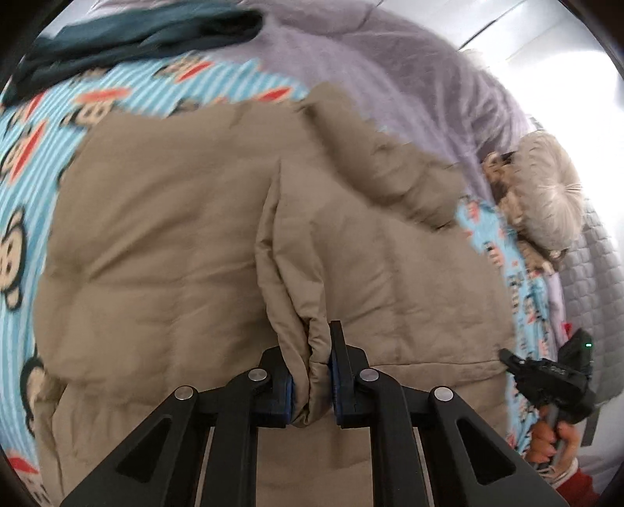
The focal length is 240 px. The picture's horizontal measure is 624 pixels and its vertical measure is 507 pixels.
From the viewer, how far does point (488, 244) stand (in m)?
0.408

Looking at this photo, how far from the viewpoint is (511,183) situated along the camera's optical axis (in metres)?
0.486

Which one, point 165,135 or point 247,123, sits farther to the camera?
point 247,123

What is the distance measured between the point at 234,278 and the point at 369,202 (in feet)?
0.490

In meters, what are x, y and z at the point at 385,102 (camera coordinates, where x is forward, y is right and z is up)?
(0.390, 0.148, 0.332)

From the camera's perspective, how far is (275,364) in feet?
0.271

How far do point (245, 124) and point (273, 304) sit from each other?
0.454 ft

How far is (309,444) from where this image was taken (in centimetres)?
11.7

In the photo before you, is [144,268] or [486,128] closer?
[144,268]

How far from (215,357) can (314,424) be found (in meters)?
0.076

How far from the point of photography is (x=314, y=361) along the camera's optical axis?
0.090 meters

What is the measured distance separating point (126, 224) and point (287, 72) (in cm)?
32.2

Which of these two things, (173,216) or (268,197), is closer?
(173,216)

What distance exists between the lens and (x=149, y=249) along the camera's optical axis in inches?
4.09

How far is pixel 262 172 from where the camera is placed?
14.7 cm

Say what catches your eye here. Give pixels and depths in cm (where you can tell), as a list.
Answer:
- tan puffer jacket (175, 242): 11.2 cm
- dark teal garment (148, 31)

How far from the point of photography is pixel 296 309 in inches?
3.98

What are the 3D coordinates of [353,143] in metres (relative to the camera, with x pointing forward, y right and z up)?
(0.188, 0.036, 0.107)
